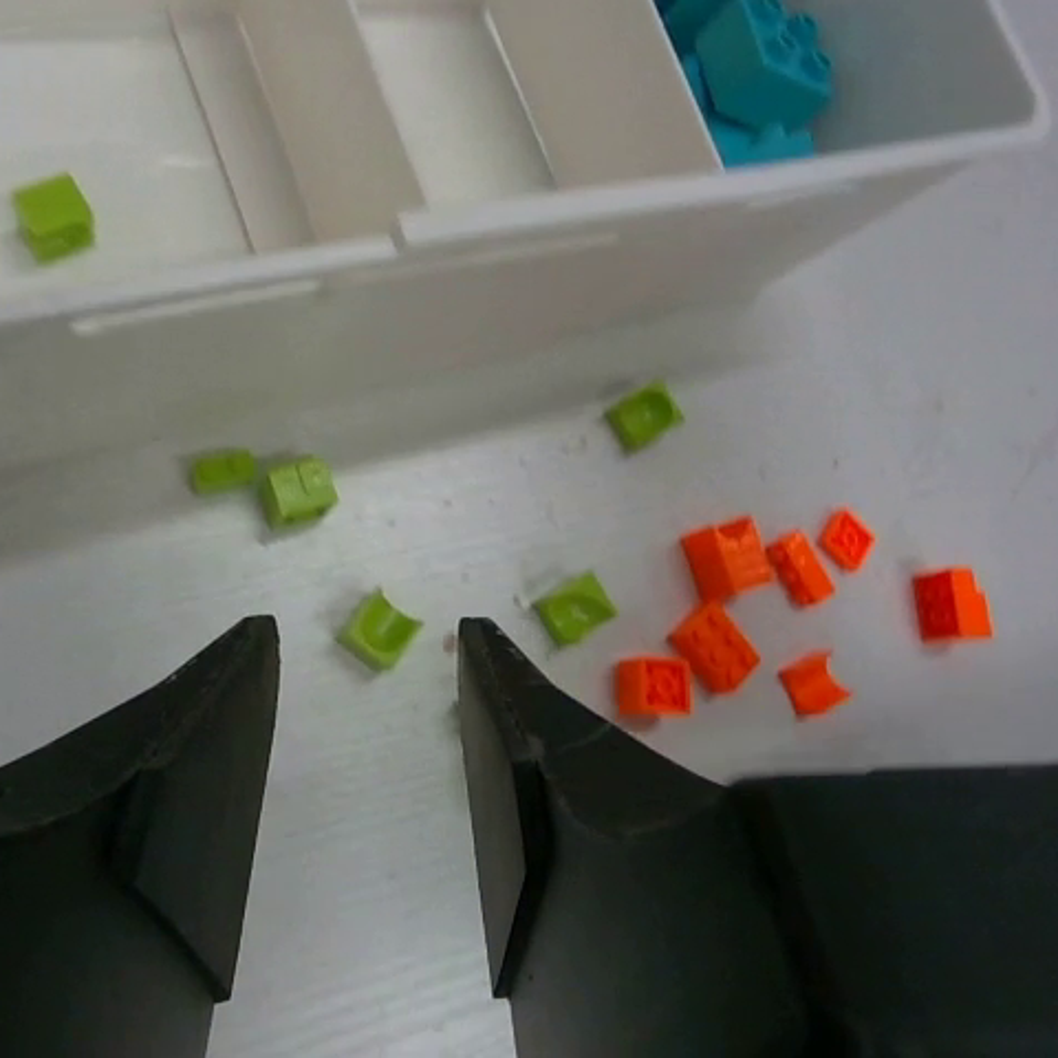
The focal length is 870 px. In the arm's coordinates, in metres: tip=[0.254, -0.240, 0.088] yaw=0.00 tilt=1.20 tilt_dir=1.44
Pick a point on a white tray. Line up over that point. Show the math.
White tray: pixel (364, 331)
Spot straight below the gripper: (294, 692)
Gap right in the picture ≈ 0.004 m
Gap up in the picture ≈ 0.076 m
Picture right, in the arm's axes = (cos(yaw), sin(yaw)) = (cos(0.00), sin(0.00)) = (1.000, 0.000)
Picture up, in the arm's axes = (-sin(yaw), cos(yaw)) = (0.000, 1.000)
Move = gap right · picture right + gap up · picture up = 0.004 · (1.000, 0.000) + 0.076 · (0.000, 1.000) = (0.004, 0.076) m
New position = tip + move = (0.254, -0.240) + (0.004, 0.076) = (0.258, -0.164) m
Length of the move = √(0.004² + 0.076²) = 0.076 m
Already lined up (within 0.02 m)? 0.076 ≥ 0.02, so no
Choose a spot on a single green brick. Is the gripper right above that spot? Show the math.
Single green brick: pixel (54, 214)
Spot straight below the gripper: (294, 692)
Gap right in the picture ≈ -0.070 m
Gap up in the picture ≈ 0.116 m
Picture right, in the arm's axes = (cos(yaw), sin(yaw)) = (cos(0.00), sin(0.00)) = (1.000, 0.000)
Picture up, in the arm's axes = (-sin(yaw), cos(yaw)) = (0.000, 1.000)
Move = gap right · picture right + gap up · picture up = -0.070 · (1.000, 0.000) + 0.116 · (0.000, 1.000) = (-0.070, 0.116) m
New position = tip + move = (0.254, -0.240) + (-0.070, 0.116) = (0.184, -0.124) m
Length of the move = √((-0.070)² + 0.116²) = 0.135 m
Lined up (within 0.02 m)? 0.135 ≥ 0.02, so no
